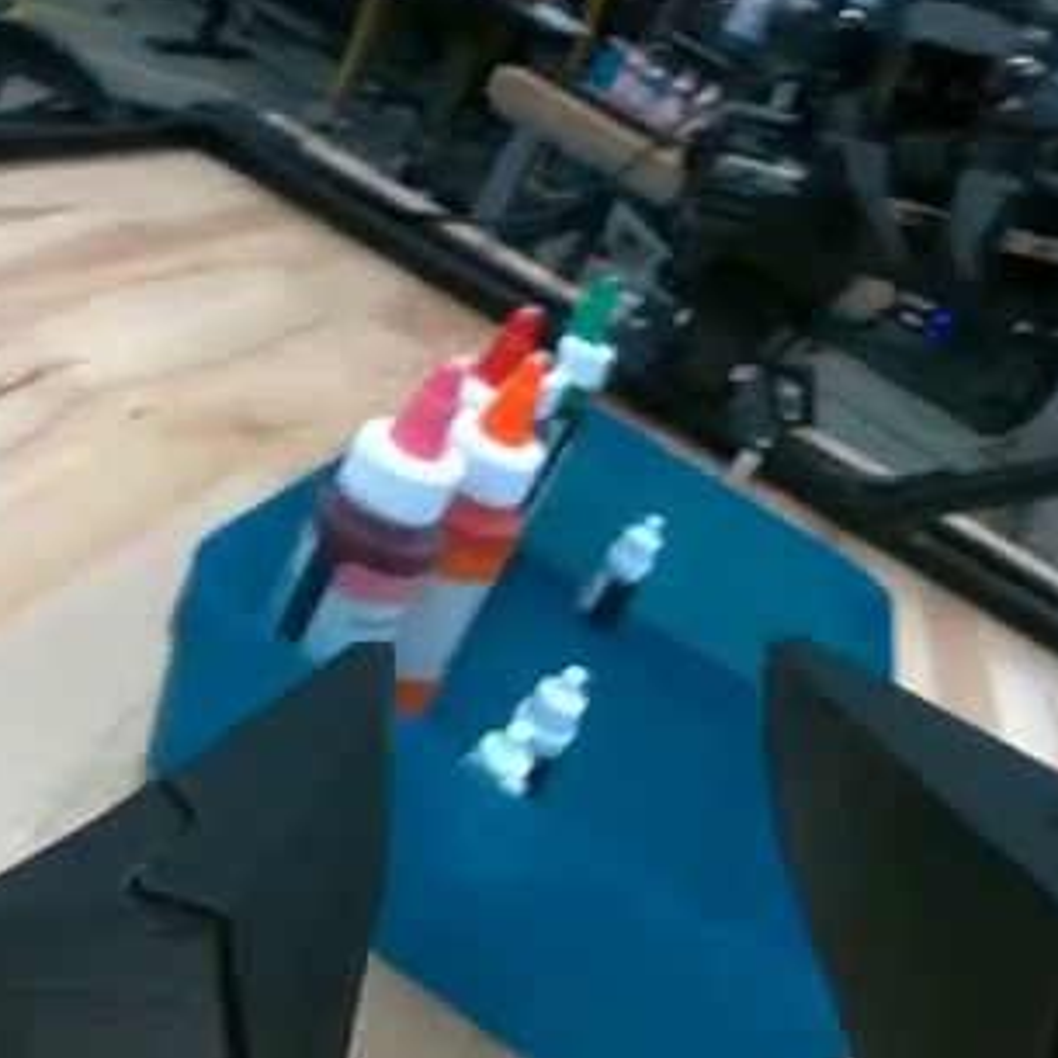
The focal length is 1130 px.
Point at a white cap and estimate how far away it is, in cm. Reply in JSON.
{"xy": [397, 483], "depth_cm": 26.9}
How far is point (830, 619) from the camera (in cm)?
45.2
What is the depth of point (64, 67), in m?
0.63
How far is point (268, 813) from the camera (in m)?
0.07
